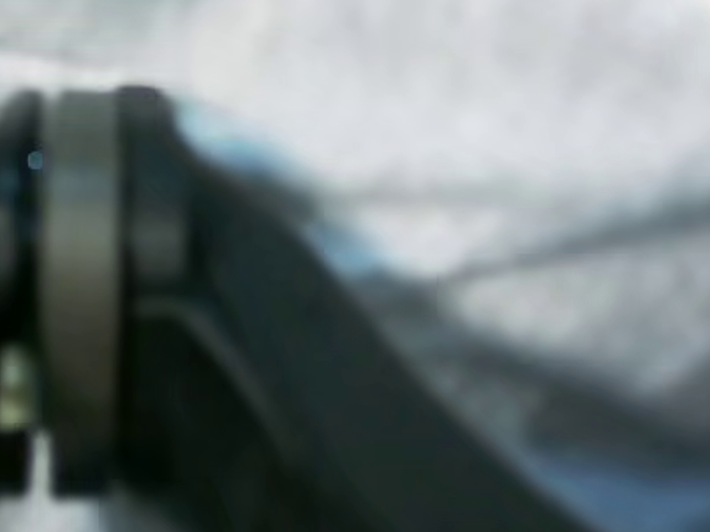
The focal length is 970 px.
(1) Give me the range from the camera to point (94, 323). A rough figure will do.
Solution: It's about 89 mm away.
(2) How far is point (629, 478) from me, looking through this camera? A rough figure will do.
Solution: Point (629, 478) sits about 136 mm away.
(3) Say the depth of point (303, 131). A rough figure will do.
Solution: Around 130 mm.
